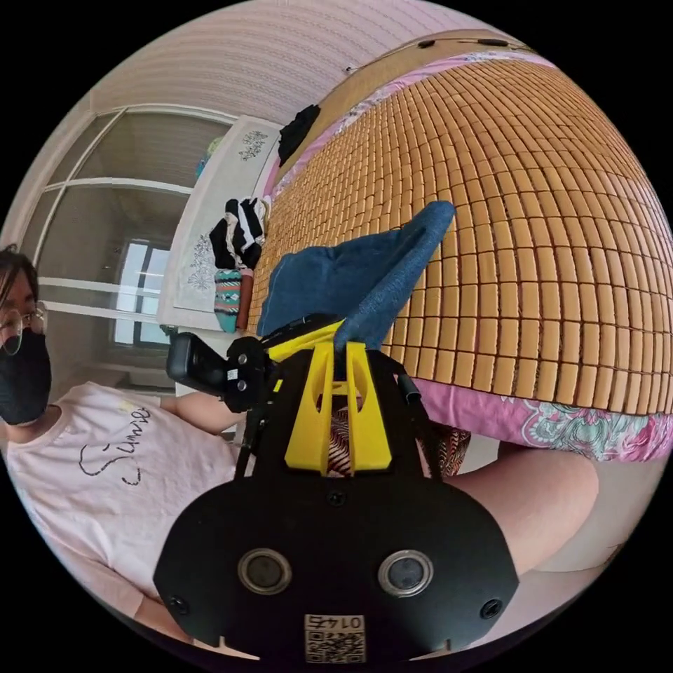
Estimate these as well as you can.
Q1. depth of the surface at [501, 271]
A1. Looks like 16.6 centimeters.

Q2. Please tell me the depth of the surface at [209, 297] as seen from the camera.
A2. 105.5 centimeters from the camera.

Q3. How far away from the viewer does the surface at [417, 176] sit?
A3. 25.9 centimeters, roughly.

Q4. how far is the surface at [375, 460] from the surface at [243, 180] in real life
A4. About 171.5 centimeters apart.

